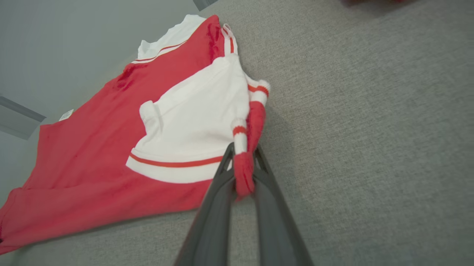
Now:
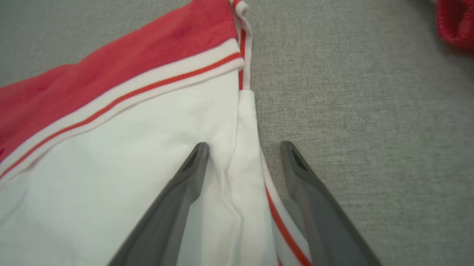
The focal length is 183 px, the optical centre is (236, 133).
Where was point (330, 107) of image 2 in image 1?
[285, 57]
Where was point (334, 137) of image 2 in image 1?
[290, 70]
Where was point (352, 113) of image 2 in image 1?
[298, 55]
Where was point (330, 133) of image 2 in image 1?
[287, 69]
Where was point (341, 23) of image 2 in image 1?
[284, 17]
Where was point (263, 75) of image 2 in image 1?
[246, 57]
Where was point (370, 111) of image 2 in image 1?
[308, 50]
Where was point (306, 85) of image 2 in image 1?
[270, 53]
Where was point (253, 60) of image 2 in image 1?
[240, 53]
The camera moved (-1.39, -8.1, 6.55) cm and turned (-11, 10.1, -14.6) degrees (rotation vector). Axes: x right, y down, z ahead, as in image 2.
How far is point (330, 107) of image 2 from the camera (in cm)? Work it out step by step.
In image 1: (285, 57)
Lens distortion: small
Without the rotation = (285, 57) rotated by (11, -10.1, 14.6) degrees = (278, 29)
Parallax in y = 29 - 107 = -78 px
Pixels from centre = 29 - 133 = -104 px
Depth = (focal length * move down - pixels from centre * move ahead) / parallax = (183 * (-8.1) - (-104) * 6.55) / (-78) = (-1482.3 - (-681.2)) / (-78) = -801.1 / (-78) = 10.3 cm
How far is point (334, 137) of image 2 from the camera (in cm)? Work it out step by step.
In image 1: (290, 70)
Lens distortion: small
Without the rotation = (290, 70) rotated by (11, -10.1, 14.6) degrees = (278, 44)
Parallax in y = 44 - 137 = -93 px
Pixels from centre = 44 - 133 = -89 px
Depth = (focal length * move down - pixels from centre * move ahead) / parallax = (183 * (-8.1) - (-89) * 6.55) / (-93) = (-1482.3 - (-582.95)) / (-93) = -899.35 / (-93) = 9.7 cm
